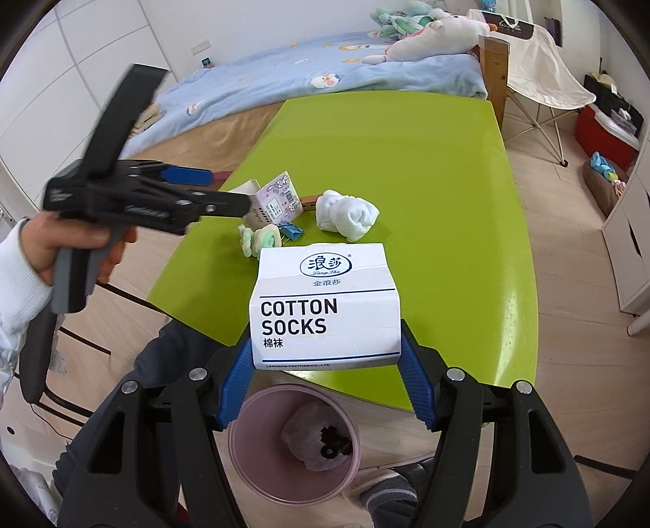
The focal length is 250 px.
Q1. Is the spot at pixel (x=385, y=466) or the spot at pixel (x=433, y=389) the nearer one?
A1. The spot at pixel (x=433, y=389).

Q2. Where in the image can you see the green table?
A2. (x=406, y=163)

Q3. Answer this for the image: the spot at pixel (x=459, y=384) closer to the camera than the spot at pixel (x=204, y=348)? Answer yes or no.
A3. Yes.

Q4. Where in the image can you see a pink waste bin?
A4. (x=252, y=455)

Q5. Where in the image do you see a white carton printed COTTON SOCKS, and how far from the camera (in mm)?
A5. (x=325, y=309), 103 mm

